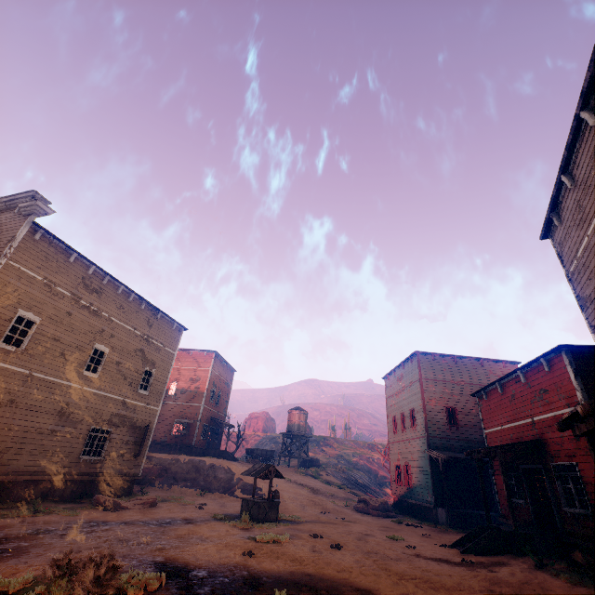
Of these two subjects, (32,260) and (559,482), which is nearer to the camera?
(559,482)

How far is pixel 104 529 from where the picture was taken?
32.8ft

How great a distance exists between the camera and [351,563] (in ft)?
28.3

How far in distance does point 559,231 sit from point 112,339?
21912mm

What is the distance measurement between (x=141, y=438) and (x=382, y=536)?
15.0m

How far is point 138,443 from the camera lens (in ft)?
61.4

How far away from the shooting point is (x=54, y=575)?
17.8 feet

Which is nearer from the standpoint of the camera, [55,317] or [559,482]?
[559,482]

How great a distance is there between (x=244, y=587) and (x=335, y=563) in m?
3.41

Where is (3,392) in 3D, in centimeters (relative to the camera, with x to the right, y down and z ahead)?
(-1223, 396, 1237)

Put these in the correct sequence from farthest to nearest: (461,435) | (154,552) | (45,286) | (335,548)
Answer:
(461,435) > (45,286) > (335,548) > (154,552)

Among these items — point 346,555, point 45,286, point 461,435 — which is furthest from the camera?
point 461,435

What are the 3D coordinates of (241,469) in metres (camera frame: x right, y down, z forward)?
(-4.70, 14.34, 24.88)

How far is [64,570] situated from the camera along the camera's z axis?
18.0 ft

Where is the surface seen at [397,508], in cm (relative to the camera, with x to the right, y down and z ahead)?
(824, 1735, 2452)

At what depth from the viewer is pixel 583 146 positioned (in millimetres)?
8352

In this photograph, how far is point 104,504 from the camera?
13.3m

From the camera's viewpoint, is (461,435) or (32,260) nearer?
(32,260)

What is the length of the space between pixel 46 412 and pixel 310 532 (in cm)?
1307

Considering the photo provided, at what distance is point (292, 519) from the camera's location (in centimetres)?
1539

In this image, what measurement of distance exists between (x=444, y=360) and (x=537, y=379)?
1114 cm

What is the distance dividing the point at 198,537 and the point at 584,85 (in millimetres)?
17076

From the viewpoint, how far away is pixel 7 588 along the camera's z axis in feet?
17.4
